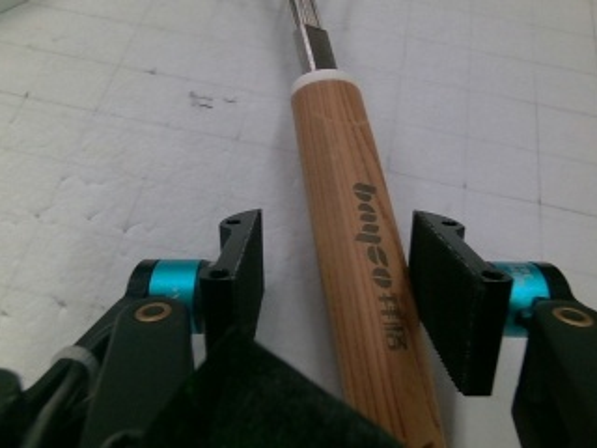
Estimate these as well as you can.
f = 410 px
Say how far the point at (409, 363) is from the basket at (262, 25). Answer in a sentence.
I can't see the basket here.
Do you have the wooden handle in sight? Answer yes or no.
yes
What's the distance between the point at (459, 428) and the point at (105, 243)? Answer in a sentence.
The direct distance between the point at (459, 428) and the point at (105, 243) works out to 105 mm.
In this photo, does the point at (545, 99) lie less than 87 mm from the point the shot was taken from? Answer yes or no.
no
